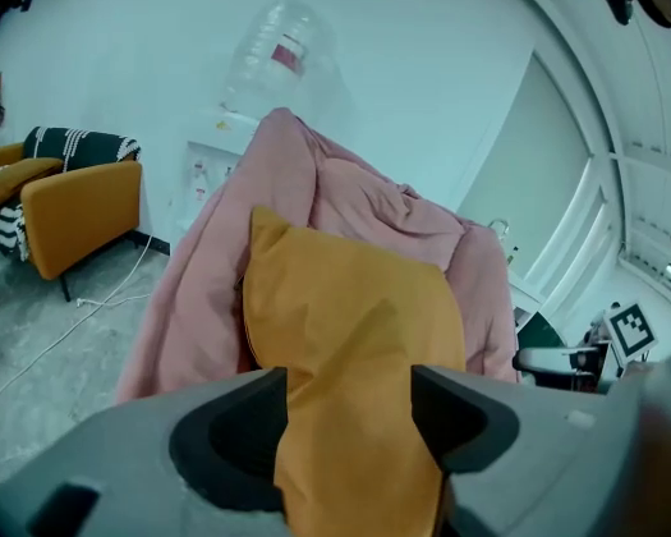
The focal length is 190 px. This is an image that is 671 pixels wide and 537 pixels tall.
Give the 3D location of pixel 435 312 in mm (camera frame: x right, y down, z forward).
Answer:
(138, 61, 243)

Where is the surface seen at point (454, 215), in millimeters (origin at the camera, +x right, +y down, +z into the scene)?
(303, -139, 434)

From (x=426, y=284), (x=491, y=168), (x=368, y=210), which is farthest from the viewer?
(x=491, y=168)

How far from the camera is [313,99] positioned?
68.8 centimetres

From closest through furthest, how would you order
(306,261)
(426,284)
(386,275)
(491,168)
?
(306,261) < (386,275) < (426,284) < (491,168)

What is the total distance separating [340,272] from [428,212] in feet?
0.970

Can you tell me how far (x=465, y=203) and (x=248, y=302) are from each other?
1341mm

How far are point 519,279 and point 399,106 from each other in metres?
1.055

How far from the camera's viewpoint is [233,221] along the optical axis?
205 mm

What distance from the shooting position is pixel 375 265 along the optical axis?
0.225m

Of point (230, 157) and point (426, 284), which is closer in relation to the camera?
point (426, 284)

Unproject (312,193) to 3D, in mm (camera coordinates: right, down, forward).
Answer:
(-41, -129, 323)

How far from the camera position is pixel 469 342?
350 millimetres

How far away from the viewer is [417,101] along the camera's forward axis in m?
0.744

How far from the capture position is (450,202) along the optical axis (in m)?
1.011

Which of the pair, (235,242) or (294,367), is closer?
(294,367)

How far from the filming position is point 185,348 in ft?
0.470

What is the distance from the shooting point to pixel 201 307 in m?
0.165

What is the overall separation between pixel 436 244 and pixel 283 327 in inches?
14.60

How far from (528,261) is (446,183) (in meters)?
1.342

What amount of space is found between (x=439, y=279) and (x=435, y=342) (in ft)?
0.399

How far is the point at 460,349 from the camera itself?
0.825 ft

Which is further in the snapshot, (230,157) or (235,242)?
(230,157)
